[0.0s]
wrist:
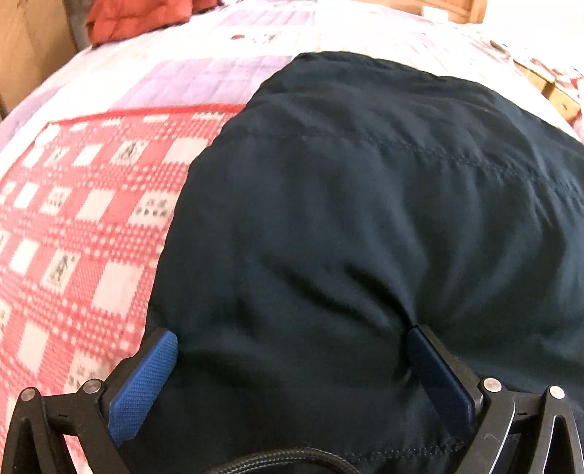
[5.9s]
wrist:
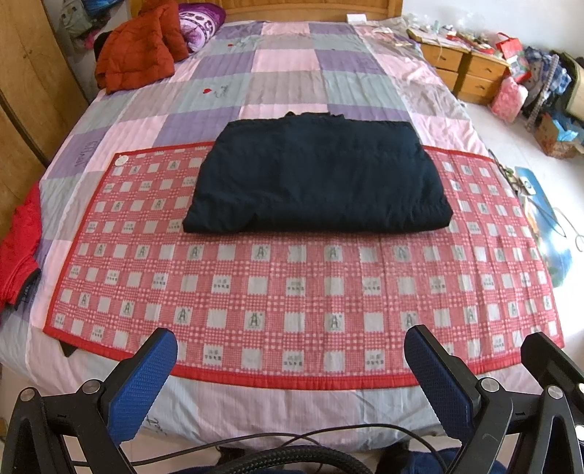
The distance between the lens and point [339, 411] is 33 centimeters.
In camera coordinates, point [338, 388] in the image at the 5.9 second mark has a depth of 36 centimeters.
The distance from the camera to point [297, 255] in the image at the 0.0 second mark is 11 centimeters.
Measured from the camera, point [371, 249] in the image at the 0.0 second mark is 11 centimeters away.
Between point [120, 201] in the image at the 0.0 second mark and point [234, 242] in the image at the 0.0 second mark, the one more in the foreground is point [234, 242] in the image at the 0.0 second mark.
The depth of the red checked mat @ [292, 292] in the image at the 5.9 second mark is 44 centimeters.
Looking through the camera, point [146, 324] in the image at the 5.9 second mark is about 41 centimeters away.
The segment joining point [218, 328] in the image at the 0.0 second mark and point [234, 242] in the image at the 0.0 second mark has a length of 4 centimeters.
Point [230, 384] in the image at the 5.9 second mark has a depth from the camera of 37 centimeters.
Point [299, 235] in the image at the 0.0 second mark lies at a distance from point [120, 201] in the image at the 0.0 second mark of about 19 centimeters.
